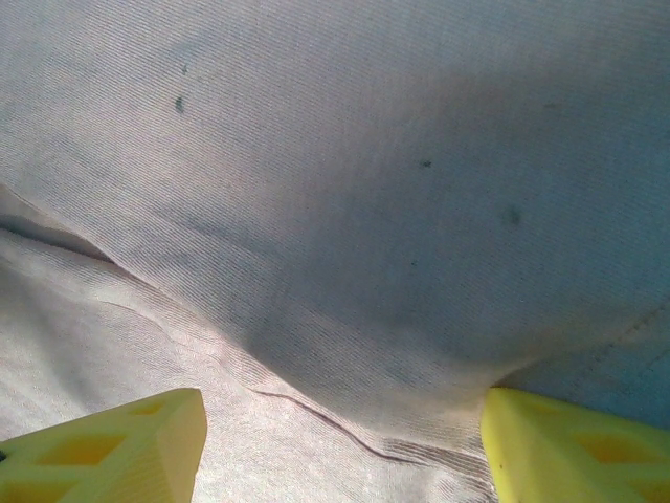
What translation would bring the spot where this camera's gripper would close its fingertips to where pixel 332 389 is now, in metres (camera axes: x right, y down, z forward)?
(-0.002, -0.002, 0.008)

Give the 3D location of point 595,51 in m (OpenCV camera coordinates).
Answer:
(0.044, -0.035, 0.069)

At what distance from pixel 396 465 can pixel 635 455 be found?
5.8 cm

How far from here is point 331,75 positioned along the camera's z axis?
89 millimetres

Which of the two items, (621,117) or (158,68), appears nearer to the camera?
(621,117)

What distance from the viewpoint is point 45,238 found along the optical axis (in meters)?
0.143

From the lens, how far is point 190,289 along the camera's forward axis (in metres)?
0.111

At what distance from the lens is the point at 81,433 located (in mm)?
72

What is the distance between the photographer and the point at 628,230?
71 mm

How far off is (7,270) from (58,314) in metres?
0.027

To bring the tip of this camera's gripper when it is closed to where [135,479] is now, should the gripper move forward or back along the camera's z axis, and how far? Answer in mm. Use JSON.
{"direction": "back", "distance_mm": 29}

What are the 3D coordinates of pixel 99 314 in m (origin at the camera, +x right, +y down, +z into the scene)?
(-0.083, 0.021, 0.143)

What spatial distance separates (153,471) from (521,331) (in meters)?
0.075

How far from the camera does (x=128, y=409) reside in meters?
0.079

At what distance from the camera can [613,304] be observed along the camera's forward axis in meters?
0.076

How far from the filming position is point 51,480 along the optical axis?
5.9 centimetres

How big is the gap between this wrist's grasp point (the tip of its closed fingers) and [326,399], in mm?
10

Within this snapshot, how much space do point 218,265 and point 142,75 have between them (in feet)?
0.180

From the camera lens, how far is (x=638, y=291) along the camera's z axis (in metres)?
0.073

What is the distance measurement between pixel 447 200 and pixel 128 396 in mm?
132

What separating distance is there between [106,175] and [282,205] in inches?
2.40

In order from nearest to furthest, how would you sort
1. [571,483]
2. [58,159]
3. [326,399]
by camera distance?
[571,483], [326,399], [58,159]

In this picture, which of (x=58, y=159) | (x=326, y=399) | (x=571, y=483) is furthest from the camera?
(x=58, y=159)

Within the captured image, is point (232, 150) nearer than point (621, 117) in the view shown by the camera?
No

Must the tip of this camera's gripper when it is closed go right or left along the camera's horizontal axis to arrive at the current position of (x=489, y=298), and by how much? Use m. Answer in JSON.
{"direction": "right", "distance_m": 0.031}

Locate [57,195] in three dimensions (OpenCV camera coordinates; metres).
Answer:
(-0.090, -0.019, 0.131)

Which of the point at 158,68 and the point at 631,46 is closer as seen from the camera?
the point at 631,46
